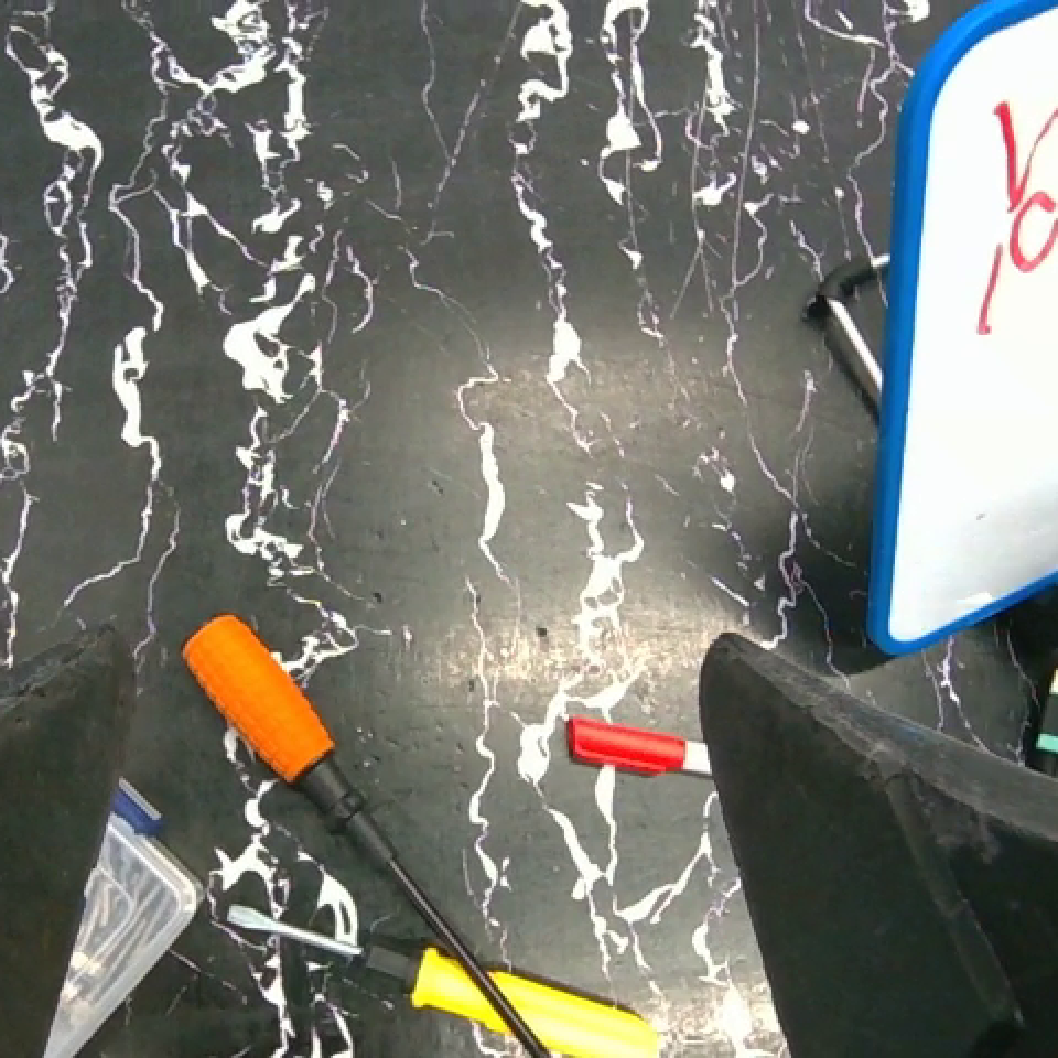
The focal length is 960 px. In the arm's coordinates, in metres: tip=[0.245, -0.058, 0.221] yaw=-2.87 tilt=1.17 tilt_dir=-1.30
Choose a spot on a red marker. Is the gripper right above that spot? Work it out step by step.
Red marker: pixel (642, 750)
Where the gripper would land: (416, 752)
Offset right in the picture ≈ 0.080 m
Offset up in the picture ≈ 0.001 m
Picture right, in the arm's axes = (cos(yaw), sin(yaw)) = (cos(-2.87), sin(-2.87)) = (-0.963, -0.268)
Picture up, in the arm's axes = (-sin(yaw), cos(yaw)) = (0.268, -0.963)
Move = offset right × picture right + offset up × picture up = 0.080 × (-0.963, -0.268) + 0.001 × (0.268, -0.963) = (-0.077, -0.022) m
New position = tip + move = (0.245, -0.058) + (-0.077, -0.022) = (0.168, -0.080) m
Length of the move = √((-0.077)² + (-0.022)²) = 0.080 m
Lined up (within 0.02 m)? 0.080 ≥ 0.02, so no
